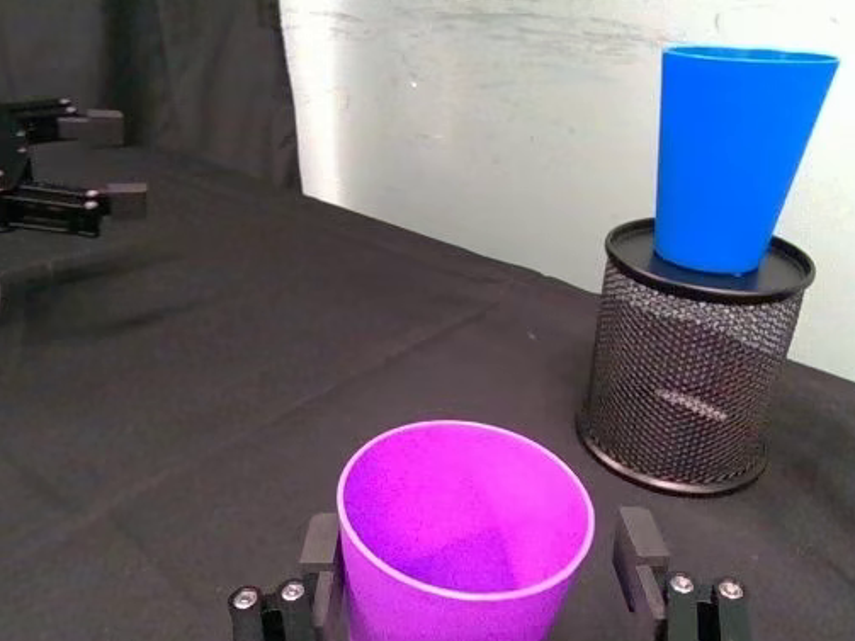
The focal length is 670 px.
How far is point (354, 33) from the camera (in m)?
0.938
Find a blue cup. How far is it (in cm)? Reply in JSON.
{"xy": [740, 107], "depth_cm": 23.5}
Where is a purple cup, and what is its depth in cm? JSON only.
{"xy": [468, 524], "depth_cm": 16.7}
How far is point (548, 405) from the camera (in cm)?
34.9
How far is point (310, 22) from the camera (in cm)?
99.0
